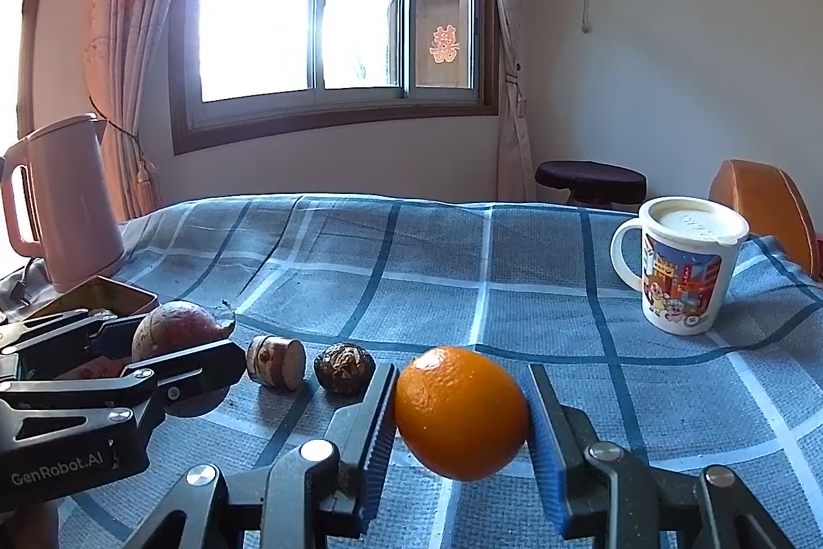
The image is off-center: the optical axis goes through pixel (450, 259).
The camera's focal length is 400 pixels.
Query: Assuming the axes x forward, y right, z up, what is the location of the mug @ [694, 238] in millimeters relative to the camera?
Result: (255, 176, 24)
